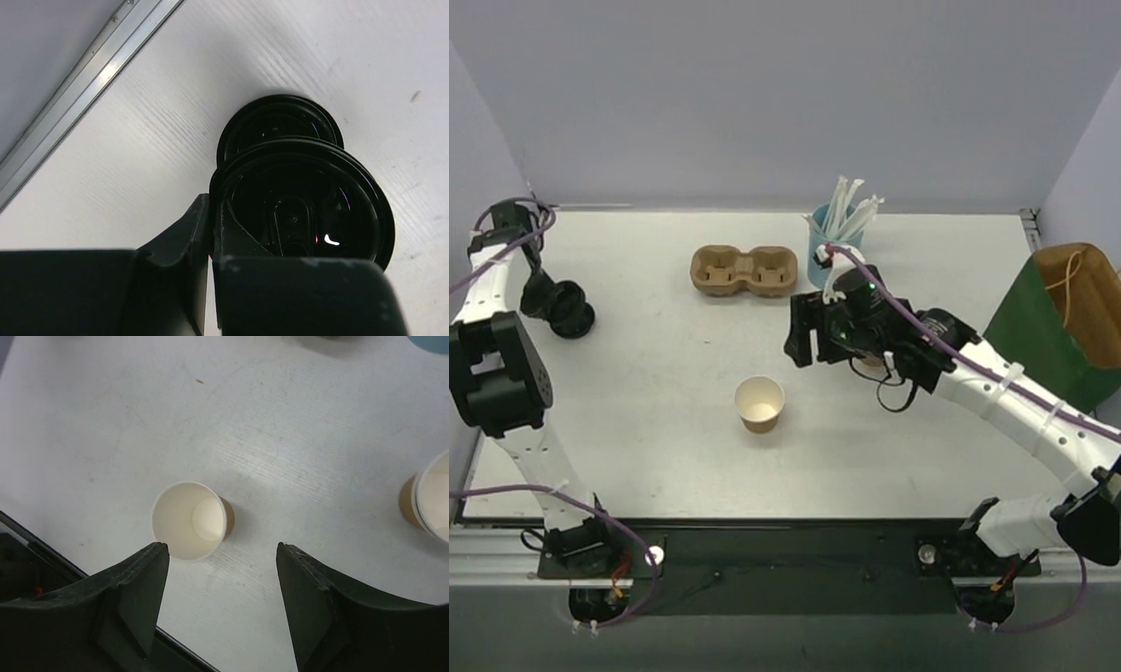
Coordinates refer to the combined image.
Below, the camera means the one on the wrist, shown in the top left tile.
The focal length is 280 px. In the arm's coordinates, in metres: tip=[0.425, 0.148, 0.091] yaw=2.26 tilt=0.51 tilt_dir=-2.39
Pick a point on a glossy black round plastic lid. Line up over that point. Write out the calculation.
Glossy black round plastic lid: pixel (301, 204)
Going straight down, the gripper lands at: (220, 163)
Error right in the image ≈ 0.047 m
Error up in the image ≈ 0.000 m
Image right, in the arm's axes = (cos(yaw), sin(yaw)) = (cos(2.26), sin(2.26)) = (-0.636, 0.772)
Image up, in the arm's axes = (-sin(yaw), cos(yaw)) = (-0.772, -0.636)
Move = error right · image right + error up · image up = 0.047 · (-0.636, 0.772) + 0.000 · (-0.772, -0.636) = (-0.030, 0.036) m
Target = tip + move = (0.425, 0.148) + (-0.030, 0.036) = (0.395, 0.184) m
Length of the move = √((-0.030)² + 0.036²) = 0.047 m
Already lined up (within 0.02 m)? 0.047 ≥ 0.02, so no
